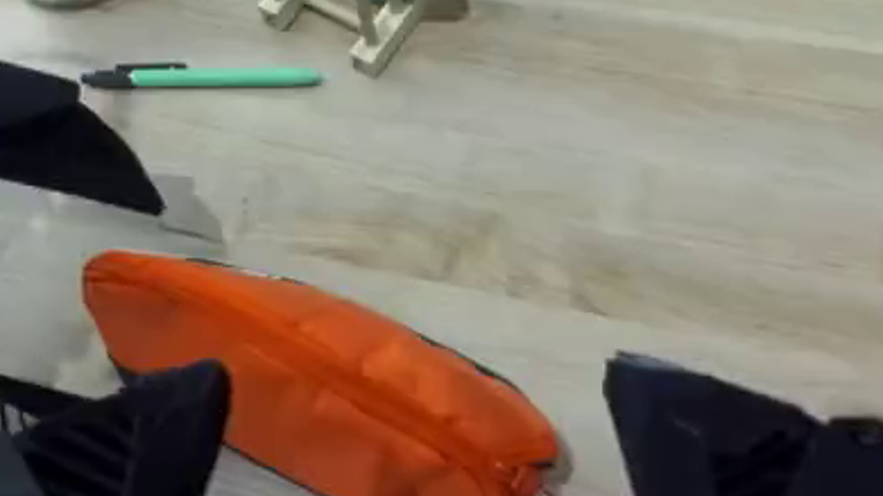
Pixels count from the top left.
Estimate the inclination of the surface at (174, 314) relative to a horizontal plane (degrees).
about 58°

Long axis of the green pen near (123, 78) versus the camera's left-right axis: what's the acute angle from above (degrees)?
about 3°

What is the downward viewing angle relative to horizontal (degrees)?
about 66°

